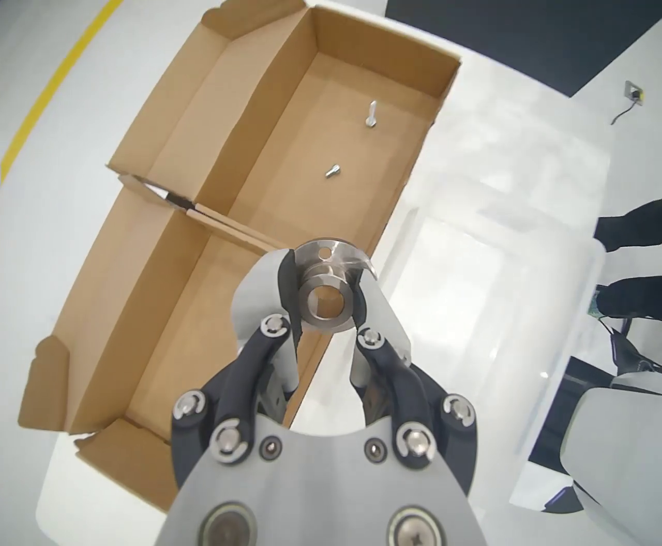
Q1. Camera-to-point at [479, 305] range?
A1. 329 millimetres.

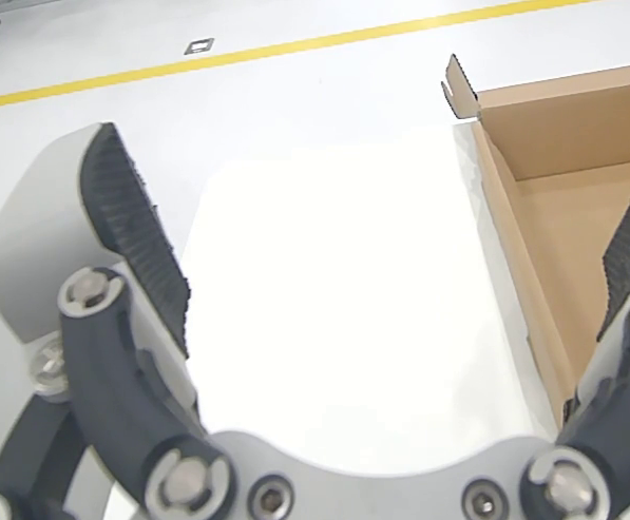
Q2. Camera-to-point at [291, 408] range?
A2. 334 millimetres.

